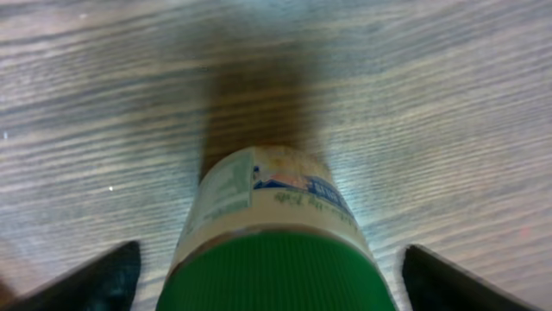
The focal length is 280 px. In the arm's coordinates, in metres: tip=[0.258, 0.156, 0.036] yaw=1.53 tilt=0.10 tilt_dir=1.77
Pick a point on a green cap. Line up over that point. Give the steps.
Green cap: at (276, 272)
Going straight down, the gripper lands at: (265, 191)
Error right in the image ≈ -0.001 m
Error up in the image ≈ 0.021 m, after correcting for the viewing angle (in raw pixels, the point is below the landing spot)
Image right, in the arm's axes = (cos(yaw), sin(yaw)) = (cos(1.53), sin(1.53)) = (0.041, 0.999)
Image up, in the arm's axes = (-sin(yaw), cos(yaw)) = (-0.999, 0.041)
Move = error right × image right + error up × image up = -0.001 × (0.041, 0.999) + 0.021 × (-0.999, 0.041) = (-0.021, 0.000) m
Target = tip + move = (0.258, 0.156) + (-0.021, 0.000) = (0.237, 0.156) m
Length of the move = √((-0.021)² + 0.000²) = 0.021 m
Lined up before moving (within 0.02 m)? 0.021 ≥ 0.02, so no
